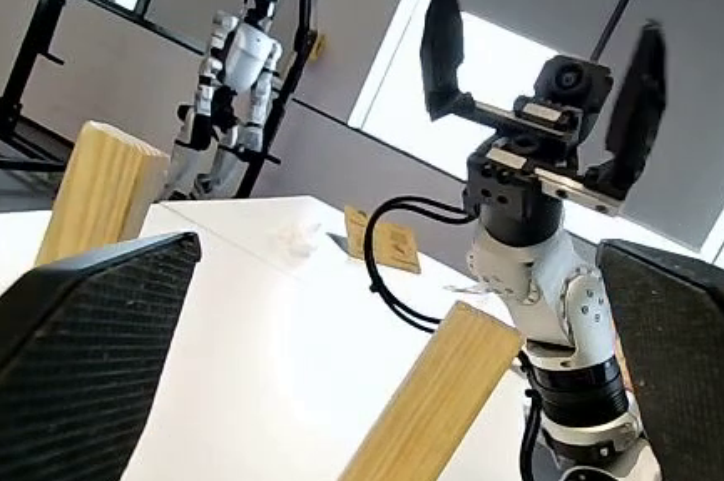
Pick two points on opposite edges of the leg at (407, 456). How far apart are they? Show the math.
True span ≈ 2.5 cm
Edges: (370, 432), (438, 477)
Span in the image = √((438 − 370)² + (477 − 432)²) = 82 px
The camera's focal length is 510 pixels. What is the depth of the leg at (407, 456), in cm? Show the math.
Distance from the camera = focal length × true span / span in the image = 510 × 2.5 / 82 = 15.5 cm
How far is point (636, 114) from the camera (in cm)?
20.4
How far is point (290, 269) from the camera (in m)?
0.866
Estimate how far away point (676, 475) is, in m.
0.072
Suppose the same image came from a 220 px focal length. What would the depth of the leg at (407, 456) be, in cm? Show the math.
Distance from the camera = focal length × true span / span in the image = 220 × 2.5 / 82 = 6.7 cm
